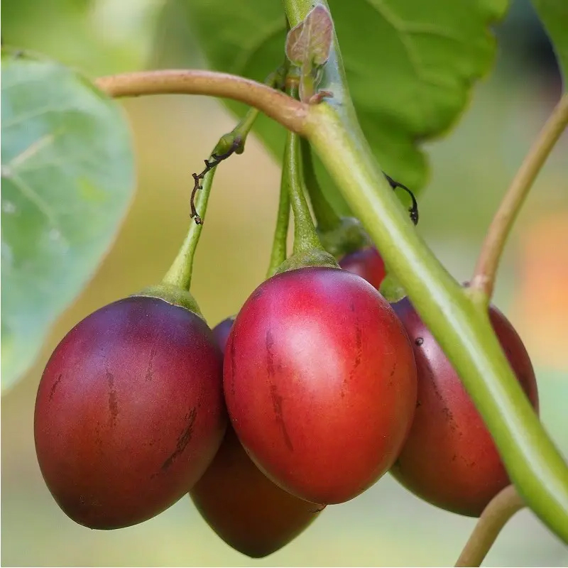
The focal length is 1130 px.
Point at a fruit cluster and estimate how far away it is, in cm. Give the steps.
Location: (262, 407)
Endpoints: (35, 421), (535, 392)
Apparent size = sqrt((535 - 35)**2 + (421 - 392)**2) = 501 px
True size ~ 11.5 cm
Depth = focal length * true size / apparent size = 1130 * 11.5 / 501 = 25.9 cm
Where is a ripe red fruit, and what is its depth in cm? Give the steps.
Location: (247, 496)
Endpoints: (213, 328), (266, 554)
Apparent size = sqrt((266 - 213)**2 + (554 - 328)**2) = 232 px
True size ~ 6.0 cm
Depth = focal length * true size / apparent size = 1130 * 6.0 / 232 = 29.2 cm
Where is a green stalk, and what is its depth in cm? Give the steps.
Location: (201, 200)
Endpoints: (172, 284), (253, 108)
Apparent size = sqrt((253 - 172)**2 + (284 - 108)**2) = 194 px
True size ~ 5.0 cm
Depth = focal length * true size / apparent size = 1130 * 5.0 / 194 = 29.1 cm
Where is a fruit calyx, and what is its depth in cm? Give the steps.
Location: (172, 297)
Endpoints: (132, 294), (199, 307)
Apparent size = sqrt((199 - 132)**2 + (307 - 294)**2) = 68 px
True size ~ 1.7 cm
Depth = focal length * true size / apparent size = 1130 * 1.7 / 68 = 28.2 cm
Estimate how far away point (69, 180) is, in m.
0.221
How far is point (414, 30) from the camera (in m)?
0.375
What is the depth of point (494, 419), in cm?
22.7
